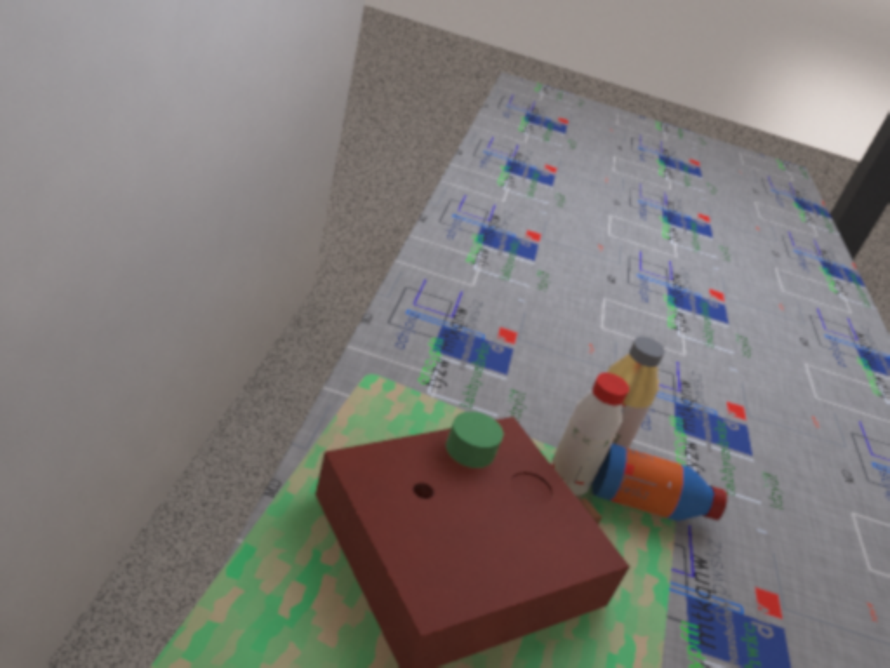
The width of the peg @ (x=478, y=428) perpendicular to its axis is 4.4 cm.
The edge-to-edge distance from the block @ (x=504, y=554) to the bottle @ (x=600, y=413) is 3.2 cm.
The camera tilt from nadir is 56°.
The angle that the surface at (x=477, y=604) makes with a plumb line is 90°.
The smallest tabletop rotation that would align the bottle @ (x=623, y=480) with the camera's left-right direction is 10°.
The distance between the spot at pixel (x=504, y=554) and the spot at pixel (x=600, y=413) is 16.3 cm.
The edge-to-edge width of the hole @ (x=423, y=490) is 1.7 cm.
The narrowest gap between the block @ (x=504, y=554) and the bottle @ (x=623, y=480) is 5.4 cm.
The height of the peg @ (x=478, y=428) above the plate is 2.5 cm.
